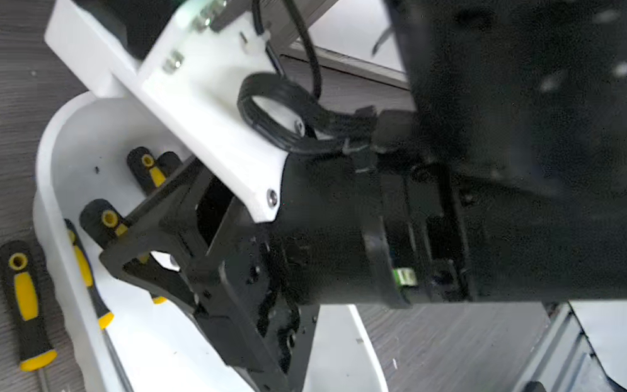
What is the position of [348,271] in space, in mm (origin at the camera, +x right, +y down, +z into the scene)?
(9, 22, 137)

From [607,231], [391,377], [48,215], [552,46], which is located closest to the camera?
[552,46]

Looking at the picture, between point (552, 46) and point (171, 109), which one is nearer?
point (552, 46)

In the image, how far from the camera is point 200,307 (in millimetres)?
136

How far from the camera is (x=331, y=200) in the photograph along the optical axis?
0.431 feet

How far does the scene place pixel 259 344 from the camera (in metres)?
0.135

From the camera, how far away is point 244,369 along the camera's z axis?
5.76 inches

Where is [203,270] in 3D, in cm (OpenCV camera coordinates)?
(-3.3, 2.1, 12.2)

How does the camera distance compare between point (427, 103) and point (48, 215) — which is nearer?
point (427, 103)

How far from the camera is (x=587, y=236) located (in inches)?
4.60

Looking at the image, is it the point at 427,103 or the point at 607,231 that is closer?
the point at 427,103

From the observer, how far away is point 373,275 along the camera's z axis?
0.133 m

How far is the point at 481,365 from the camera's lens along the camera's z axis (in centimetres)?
50.0

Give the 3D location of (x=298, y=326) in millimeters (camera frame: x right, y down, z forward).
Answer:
(-7, 44, 156)

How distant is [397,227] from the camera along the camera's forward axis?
0.125m

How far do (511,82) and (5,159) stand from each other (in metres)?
0.245

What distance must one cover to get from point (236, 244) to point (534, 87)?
8.2 centimetres

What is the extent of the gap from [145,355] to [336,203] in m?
0.168

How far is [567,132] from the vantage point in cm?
8.9

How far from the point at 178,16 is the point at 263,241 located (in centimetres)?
7.0

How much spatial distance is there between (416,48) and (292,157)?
0.206 feet

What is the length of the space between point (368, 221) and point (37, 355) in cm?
17.6

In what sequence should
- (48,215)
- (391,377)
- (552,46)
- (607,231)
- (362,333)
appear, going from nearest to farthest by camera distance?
(552,46) → (607,231) → (48,215) → (362,333) → (391,377)
